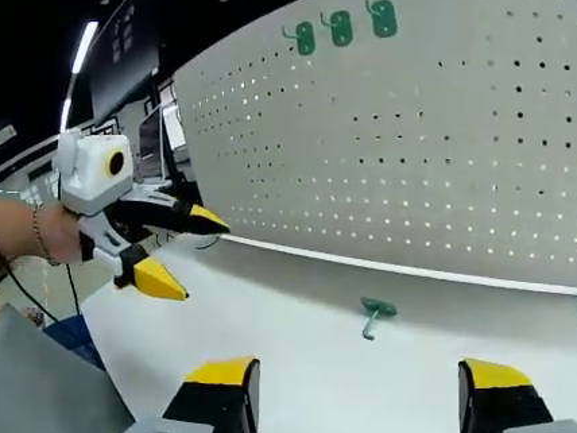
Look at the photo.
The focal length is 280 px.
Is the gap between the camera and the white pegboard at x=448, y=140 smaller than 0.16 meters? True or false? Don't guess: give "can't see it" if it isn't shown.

False

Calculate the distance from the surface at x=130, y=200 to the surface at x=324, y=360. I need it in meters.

0.265

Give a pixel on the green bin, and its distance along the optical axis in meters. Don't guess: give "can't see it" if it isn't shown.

can't see it

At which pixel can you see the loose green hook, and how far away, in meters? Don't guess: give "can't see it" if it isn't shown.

x=375, y=314, 0.289 meters

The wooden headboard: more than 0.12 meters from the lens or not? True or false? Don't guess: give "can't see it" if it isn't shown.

can't see it

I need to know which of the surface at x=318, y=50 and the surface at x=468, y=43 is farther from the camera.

surface at x=318, y=50

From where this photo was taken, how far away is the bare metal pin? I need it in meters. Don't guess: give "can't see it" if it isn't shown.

can't see it

